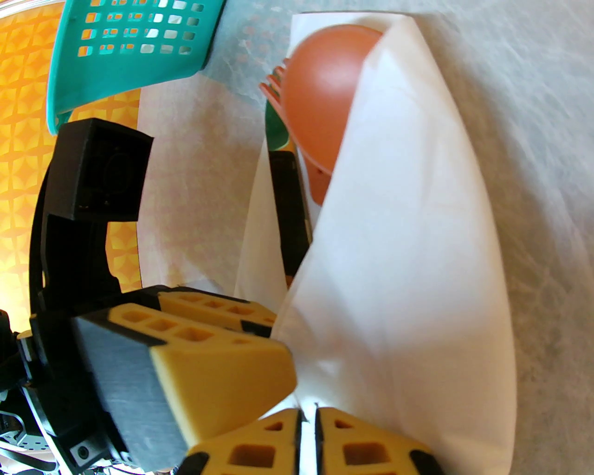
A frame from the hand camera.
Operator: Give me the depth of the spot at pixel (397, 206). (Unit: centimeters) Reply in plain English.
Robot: Close to 6.5 cm.
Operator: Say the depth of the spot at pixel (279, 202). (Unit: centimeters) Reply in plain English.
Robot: Roughly 11.6 cm from the viewpoint.
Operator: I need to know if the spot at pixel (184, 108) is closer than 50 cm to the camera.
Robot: yes
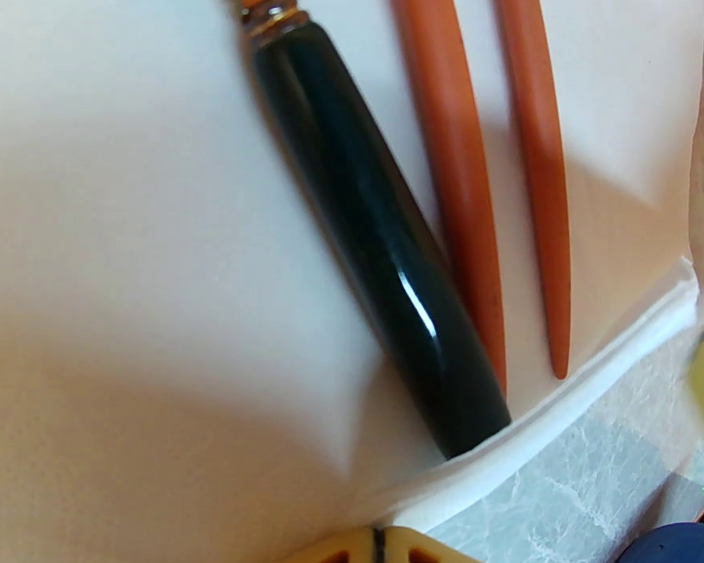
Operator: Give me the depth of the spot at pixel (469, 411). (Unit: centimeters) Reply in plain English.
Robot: Close to 8.0 cm.
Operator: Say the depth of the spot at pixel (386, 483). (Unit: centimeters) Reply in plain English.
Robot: Roughly 9.0 cm from the viewpoint.
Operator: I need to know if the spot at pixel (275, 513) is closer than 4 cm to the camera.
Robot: no
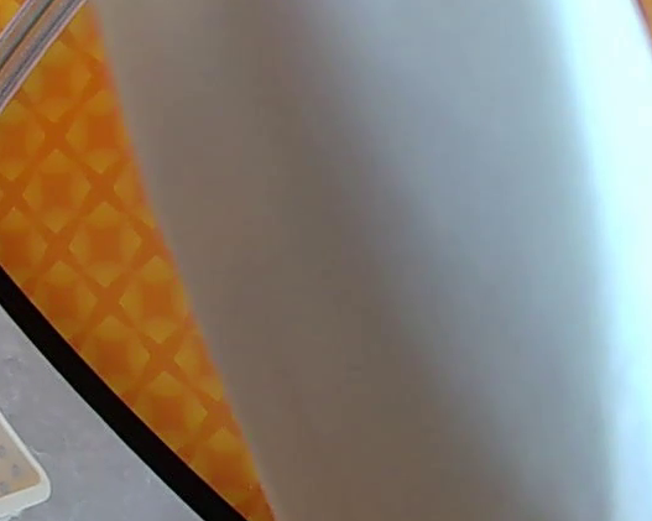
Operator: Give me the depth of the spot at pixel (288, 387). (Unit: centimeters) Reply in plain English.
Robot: Close to 7.2 cm.
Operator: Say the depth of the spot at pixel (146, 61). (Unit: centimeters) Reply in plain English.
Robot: Roughly 6.4 cm from the viewpoint.
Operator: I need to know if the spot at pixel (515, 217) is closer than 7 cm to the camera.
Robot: yes
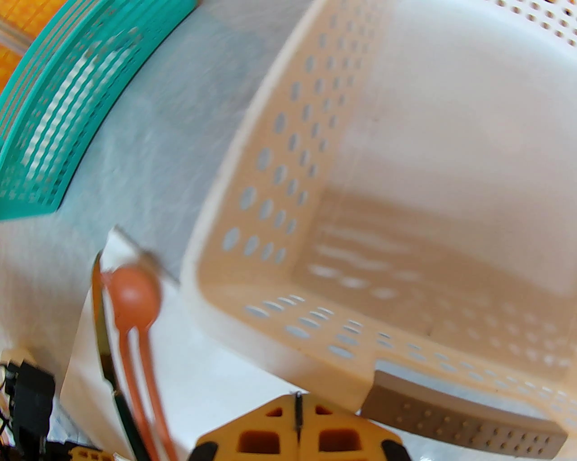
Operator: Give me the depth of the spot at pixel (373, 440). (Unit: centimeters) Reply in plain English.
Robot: Close to 6.0 cm.
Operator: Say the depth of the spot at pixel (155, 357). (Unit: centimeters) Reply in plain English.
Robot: Roughly 18.3 cm from the viewpoint.
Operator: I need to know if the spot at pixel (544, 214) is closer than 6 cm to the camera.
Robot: no
